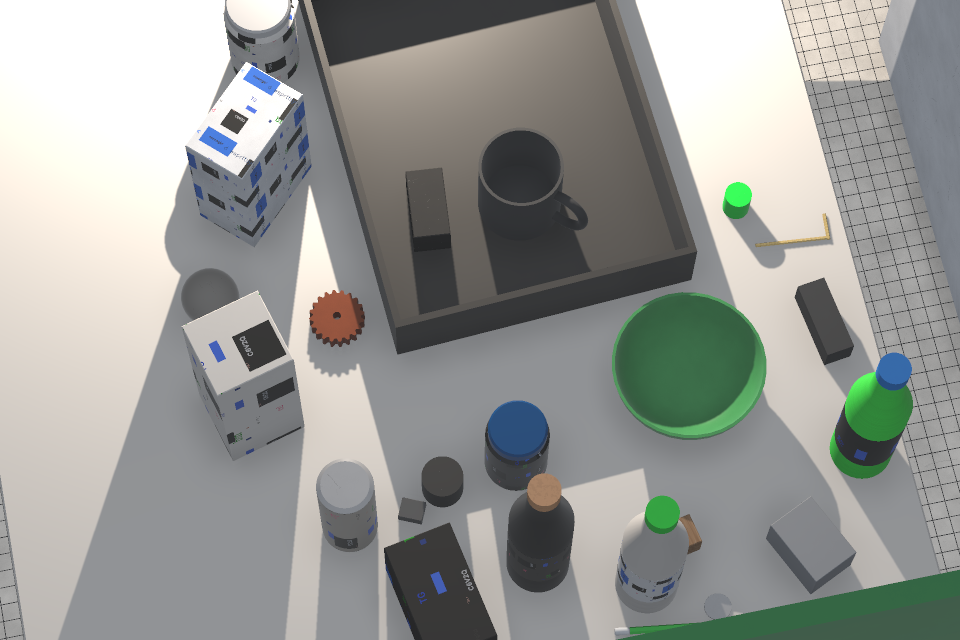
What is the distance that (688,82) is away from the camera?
2864mm

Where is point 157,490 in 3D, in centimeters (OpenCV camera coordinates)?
(-30.9, 16.3, 270.7)

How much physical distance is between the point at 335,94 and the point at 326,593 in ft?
1.61

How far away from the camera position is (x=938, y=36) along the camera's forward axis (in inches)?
141.77

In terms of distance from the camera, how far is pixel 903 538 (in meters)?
2.69

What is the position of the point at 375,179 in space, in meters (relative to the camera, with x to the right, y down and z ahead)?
(-0.104, -0.140, 2.820)

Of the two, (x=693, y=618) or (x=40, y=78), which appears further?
(x=40, y=78)

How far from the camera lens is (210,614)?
2664 millimetres

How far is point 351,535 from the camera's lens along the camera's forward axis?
2.63 metres

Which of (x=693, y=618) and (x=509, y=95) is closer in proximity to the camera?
(x=693, y=618)

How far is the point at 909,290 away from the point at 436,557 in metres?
1.36

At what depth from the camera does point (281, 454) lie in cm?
272.1

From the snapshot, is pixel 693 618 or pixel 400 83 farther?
pixel 400 83

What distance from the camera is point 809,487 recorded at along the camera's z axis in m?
2.71

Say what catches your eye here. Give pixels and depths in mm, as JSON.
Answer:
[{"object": "bowl", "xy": [689, 365], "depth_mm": 2752}, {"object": "block", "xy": [824, 321], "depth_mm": 2741}]

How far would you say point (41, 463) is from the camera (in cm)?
271.6

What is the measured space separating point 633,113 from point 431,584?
546 millimetres

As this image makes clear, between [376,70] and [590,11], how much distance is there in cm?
22.8
